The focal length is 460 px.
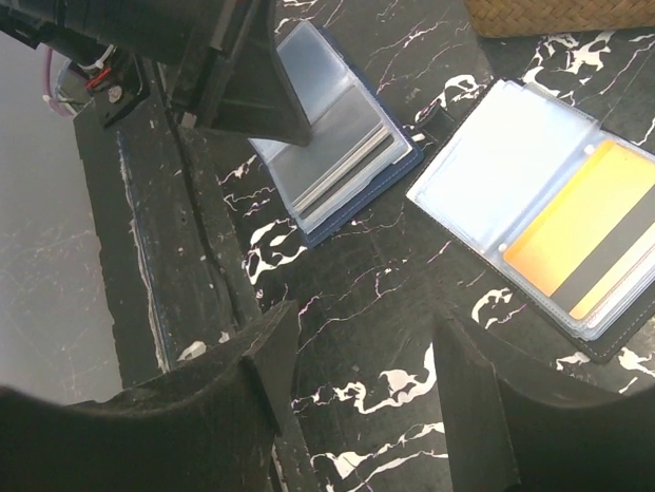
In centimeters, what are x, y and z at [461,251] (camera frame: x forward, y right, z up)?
(27.6, 8.3, -0.4)

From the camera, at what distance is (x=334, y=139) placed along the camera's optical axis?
0.324 m

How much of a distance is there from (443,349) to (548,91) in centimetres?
22.0

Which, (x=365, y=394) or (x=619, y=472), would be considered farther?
(x=365, y=394)

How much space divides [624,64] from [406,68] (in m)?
0.141

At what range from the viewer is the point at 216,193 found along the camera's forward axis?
1.327 feet

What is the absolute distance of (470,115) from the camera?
0.284 meters

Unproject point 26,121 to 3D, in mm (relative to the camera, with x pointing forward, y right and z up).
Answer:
(616, -380, 158)

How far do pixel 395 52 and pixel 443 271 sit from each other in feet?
0.562

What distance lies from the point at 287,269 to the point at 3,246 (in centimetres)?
42.1

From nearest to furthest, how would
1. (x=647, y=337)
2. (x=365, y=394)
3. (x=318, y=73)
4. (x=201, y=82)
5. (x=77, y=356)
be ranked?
(x=647, y=337)
(x=201, y=82)
(x=365, y=394)
(x=318, y=73)
(x=77, y=356)

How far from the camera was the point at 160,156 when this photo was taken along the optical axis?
0.459 m

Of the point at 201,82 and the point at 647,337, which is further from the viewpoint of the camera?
the point at 201,82

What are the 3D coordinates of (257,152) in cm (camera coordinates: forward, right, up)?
(37.5, -5.5, 7.5)

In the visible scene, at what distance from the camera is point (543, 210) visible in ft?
0.801

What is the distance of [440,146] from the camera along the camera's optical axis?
30.0 cm

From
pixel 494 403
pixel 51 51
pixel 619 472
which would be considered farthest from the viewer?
pixel 51 51

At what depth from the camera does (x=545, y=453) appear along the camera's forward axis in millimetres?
51

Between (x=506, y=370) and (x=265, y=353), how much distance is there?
5.1cm

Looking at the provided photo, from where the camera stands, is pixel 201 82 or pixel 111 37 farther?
pixel 201 82

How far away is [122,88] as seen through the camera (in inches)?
20.19

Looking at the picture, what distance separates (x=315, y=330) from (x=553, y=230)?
167 millimetres

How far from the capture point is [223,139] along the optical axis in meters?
0.415
